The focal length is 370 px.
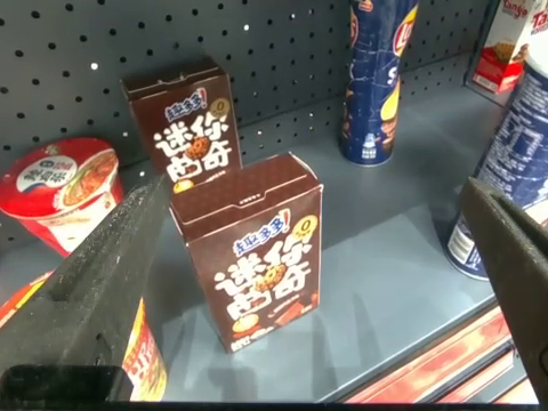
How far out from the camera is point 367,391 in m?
0.29

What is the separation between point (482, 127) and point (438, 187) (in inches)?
5.74

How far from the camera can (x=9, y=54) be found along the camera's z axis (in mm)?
295

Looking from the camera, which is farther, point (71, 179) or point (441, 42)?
point (441, 42)

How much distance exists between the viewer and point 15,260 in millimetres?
394

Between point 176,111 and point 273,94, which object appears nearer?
point 176,111

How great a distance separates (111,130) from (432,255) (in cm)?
34.3

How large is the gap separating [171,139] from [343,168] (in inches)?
8.34

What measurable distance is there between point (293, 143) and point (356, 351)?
0.919 feet

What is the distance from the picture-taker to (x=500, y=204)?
0.340 ft

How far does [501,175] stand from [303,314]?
193 millimetres

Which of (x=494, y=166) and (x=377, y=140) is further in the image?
(x=377, y=140)

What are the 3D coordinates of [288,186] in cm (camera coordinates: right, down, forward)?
(0.9, -1.1, 22.9)

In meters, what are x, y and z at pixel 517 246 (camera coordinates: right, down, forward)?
(0.060, 0.010, 0.090)

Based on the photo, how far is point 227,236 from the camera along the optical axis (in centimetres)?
21.4

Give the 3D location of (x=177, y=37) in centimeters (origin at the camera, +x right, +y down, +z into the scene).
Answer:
(-8.8, -15.4, 34.6)

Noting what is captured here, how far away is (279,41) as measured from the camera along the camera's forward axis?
1.293 feet

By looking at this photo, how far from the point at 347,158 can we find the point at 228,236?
291mm

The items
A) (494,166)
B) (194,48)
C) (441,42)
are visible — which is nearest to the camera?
(494,166)

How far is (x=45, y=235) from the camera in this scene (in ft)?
1.02

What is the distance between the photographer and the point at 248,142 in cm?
46.0

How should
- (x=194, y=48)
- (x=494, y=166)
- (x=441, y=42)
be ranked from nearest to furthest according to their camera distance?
(x=494, y=166), (x=194, y=48), (x=441, y=42)

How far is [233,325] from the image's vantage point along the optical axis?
0.28 metres
